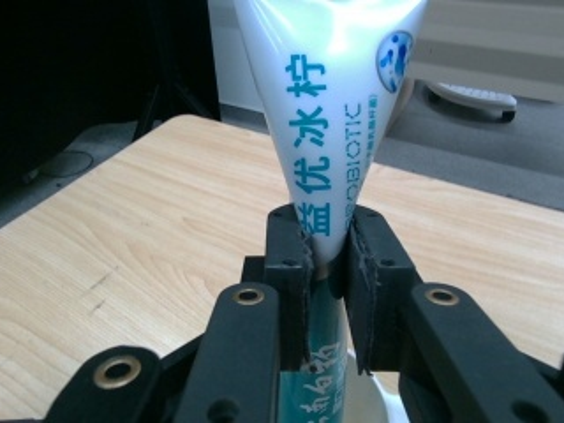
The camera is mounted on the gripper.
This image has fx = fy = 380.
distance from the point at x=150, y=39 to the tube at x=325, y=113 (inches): 55.6
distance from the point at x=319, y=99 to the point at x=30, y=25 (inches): 55.7
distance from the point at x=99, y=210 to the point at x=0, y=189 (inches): 46.3
